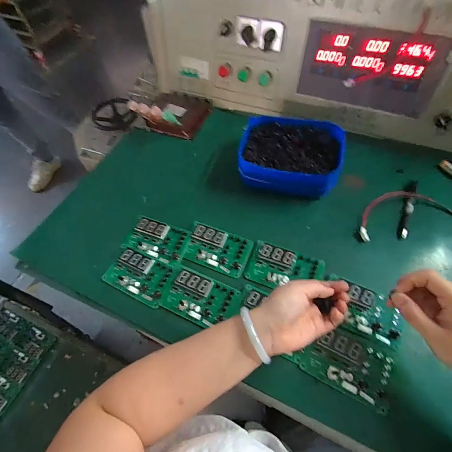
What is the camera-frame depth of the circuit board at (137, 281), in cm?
48.9
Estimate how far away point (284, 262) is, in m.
0.462
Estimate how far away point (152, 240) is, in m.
0.511
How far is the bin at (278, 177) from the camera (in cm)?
56.5
